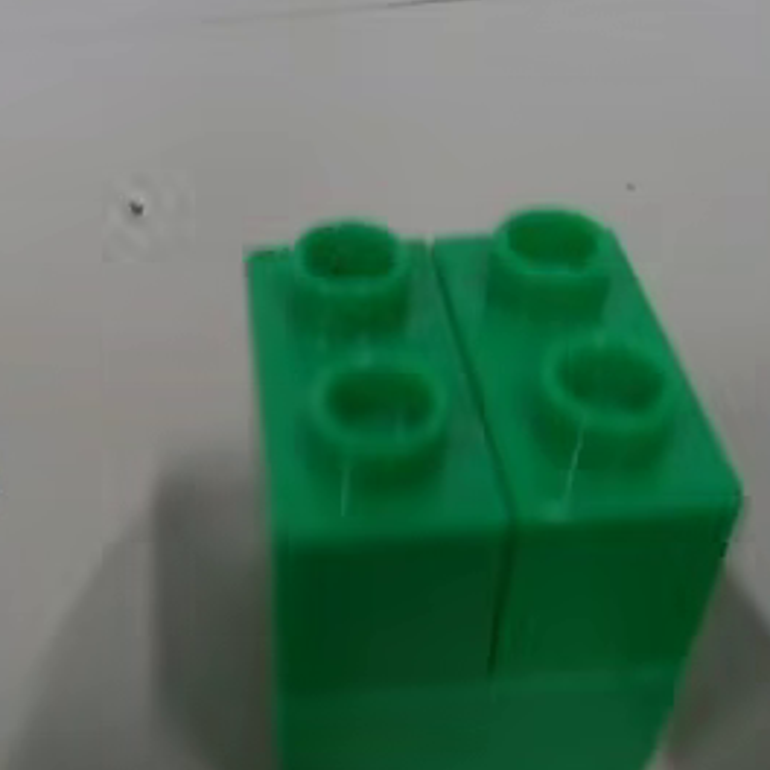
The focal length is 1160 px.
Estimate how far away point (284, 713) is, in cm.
9.3
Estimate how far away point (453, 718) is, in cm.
9.6
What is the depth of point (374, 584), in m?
0.09
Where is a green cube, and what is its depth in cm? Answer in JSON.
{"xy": [622, 488], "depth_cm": 8.2}
